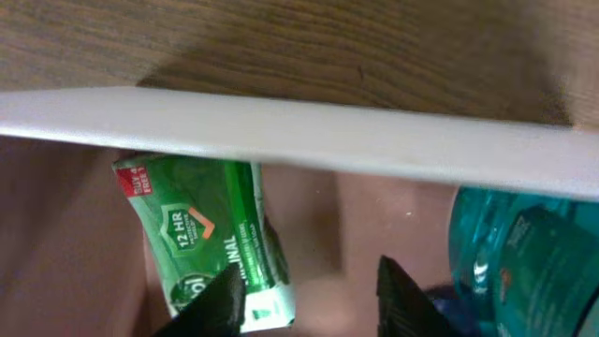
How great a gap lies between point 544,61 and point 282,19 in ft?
0.35

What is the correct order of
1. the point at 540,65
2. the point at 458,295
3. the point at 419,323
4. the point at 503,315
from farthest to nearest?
the point at 458,295 → the point at 540,65 → the point at 503,315 → the point at 419,323

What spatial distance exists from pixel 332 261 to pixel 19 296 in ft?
0.39

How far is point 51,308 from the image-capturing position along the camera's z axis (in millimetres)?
100

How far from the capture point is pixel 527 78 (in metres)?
0.12

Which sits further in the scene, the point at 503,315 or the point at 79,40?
the point at 79,40

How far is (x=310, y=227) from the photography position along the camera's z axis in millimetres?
148

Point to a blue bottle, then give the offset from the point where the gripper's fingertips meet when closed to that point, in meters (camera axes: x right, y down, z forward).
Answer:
(524, 253), offset (0.068, -0.010, -0.006)

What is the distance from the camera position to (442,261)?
5.77 inches

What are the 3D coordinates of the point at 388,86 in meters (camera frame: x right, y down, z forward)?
(0.038, -0.034, 0.126)

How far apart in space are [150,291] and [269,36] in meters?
0.15

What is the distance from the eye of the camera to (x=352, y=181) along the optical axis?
0.457ft

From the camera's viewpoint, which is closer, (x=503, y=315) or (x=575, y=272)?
(x=575, y=272)

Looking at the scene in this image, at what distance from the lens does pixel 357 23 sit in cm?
12.1

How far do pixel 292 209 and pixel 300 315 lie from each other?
6.3 centimetres

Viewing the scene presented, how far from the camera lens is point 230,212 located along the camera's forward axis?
113mm

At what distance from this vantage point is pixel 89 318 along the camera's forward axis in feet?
0.39

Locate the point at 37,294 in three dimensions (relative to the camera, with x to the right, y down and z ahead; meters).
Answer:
(-0.082, 0.040, 0.095)
